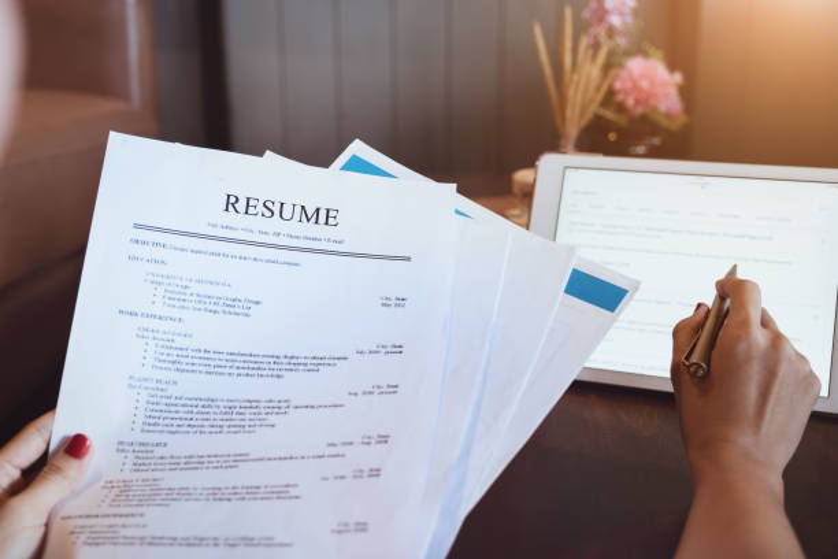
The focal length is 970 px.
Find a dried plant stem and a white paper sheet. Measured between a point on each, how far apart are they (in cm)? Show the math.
Dried plant stem: pixel (574, 81), depth ≈ 139.5 cm
White paper sheet: pixel (556, 367), depth ≈ 62.0 cm
Difference in the image plane ≈ 36.6 cm
Depth difference = 139.5 - 62.0 = 77.5 cm
Straight-line distance = sqrt(difference in the image plane^2 + depth difference^2) = sqrt(36.6^2 + 77.5^2) = 85.7 cm
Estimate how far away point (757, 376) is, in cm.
58.5
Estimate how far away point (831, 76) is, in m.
1.778
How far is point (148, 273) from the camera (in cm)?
59.4
